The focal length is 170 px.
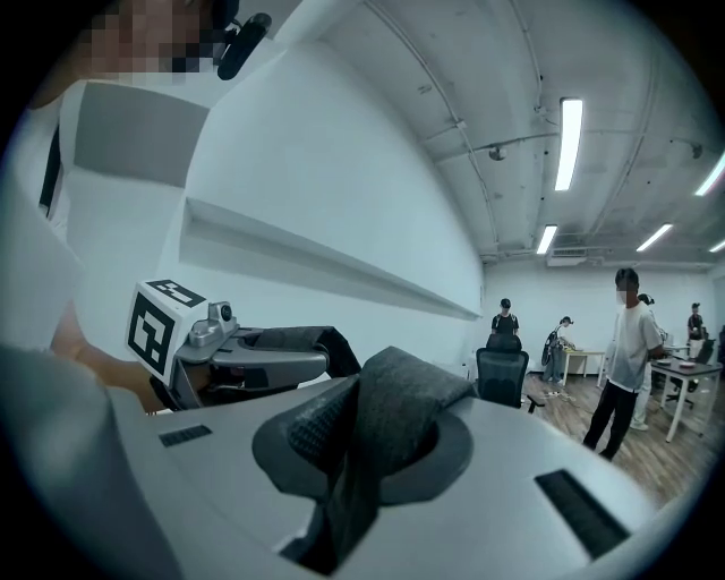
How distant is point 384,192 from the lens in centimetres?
97.0

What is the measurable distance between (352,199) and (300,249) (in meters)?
0.348

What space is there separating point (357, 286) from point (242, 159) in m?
0.799

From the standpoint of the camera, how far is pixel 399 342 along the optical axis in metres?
1.356

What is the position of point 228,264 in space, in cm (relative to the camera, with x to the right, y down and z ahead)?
(-48.4, -10.7, 51.7)

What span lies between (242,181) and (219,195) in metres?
0.090

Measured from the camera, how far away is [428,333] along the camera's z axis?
182.5 centimetres

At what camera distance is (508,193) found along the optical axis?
226.1 cm

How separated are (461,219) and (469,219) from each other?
1.525 ft

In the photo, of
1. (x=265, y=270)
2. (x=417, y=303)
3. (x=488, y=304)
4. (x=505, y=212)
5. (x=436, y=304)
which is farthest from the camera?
(x=488, y=304)

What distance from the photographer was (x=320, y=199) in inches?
24.92

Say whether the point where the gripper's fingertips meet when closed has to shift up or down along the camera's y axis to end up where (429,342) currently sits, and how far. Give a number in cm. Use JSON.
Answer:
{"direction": "down", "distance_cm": 50.3}

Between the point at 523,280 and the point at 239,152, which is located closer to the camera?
the point at 239,152

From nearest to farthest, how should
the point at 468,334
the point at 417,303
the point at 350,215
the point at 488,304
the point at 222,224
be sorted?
the point at 222,224, the point at 350,215, the point at 417,303, the point at 468,334, the point at 488,304

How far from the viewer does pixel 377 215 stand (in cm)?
90.9

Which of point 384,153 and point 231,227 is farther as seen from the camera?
point 384,153

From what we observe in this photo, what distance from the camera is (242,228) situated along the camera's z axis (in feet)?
1.690

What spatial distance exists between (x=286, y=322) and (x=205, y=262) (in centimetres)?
38.5

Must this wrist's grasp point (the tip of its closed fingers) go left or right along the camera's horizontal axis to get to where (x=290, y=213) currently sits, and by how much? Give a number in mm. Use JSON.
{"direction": "left", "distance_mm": 249}

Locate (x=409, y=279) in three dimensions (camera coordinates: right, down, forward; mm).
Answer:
(309, -102, 1144)

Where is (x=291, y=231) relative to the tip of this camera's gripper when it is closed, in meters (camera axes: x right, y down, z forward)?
(-0.242, -0.269, 0.442)

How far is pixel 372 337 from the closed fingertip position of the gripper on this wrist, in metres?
1.027

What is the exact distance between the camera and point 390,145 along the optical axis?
1067mm

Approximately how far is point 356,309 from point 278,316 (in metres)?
0.457

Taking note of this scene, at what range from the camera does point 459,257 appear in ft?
7.776

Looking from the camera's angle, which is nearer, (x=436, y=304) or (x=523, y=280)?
(x=436, y=304)

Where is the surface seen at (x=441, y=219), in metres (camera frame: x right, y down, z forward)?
(0.889, -0.866, 1.792)
